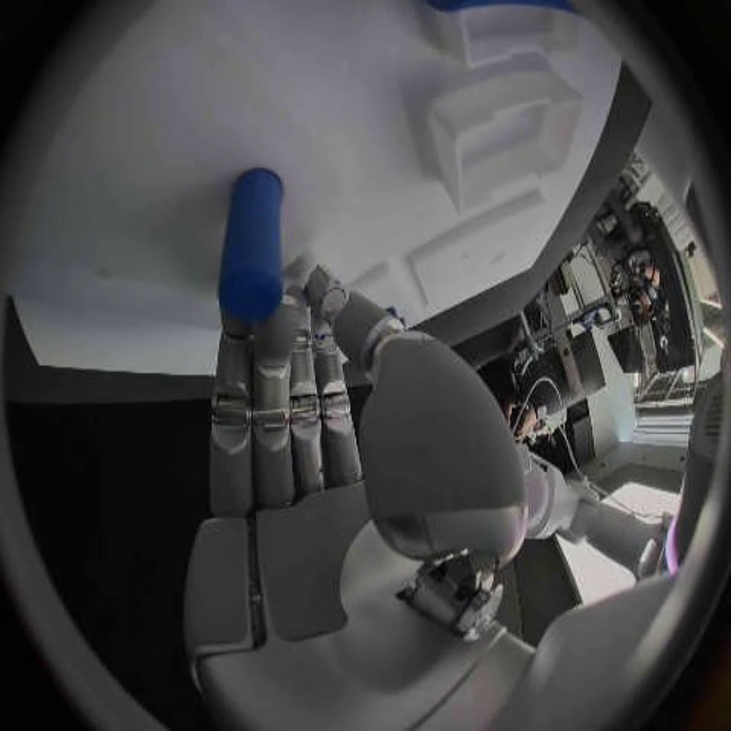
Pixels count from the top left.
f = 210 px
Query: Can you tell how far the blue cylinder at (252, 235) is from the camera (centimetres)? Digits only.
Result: 4.8
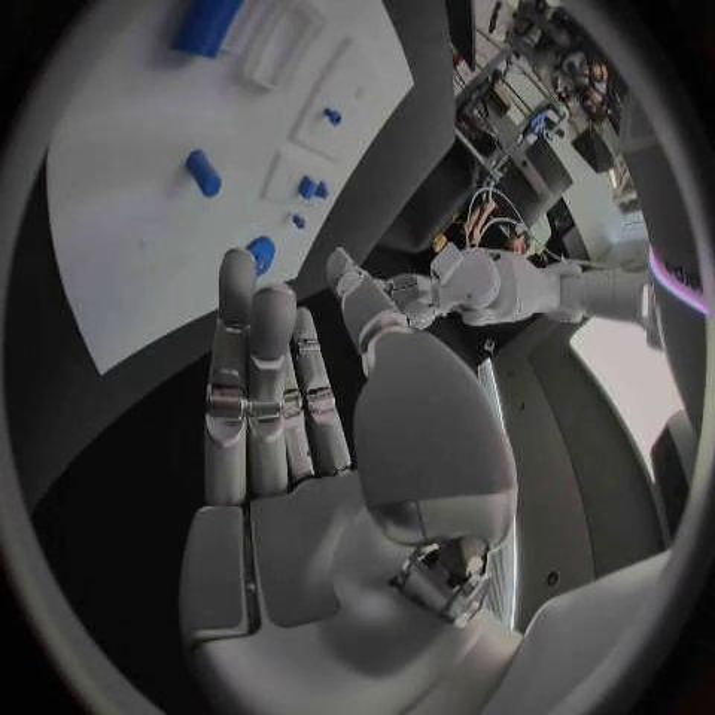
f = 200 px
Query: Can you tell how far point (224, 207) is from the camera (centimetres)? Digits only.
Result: 17.1
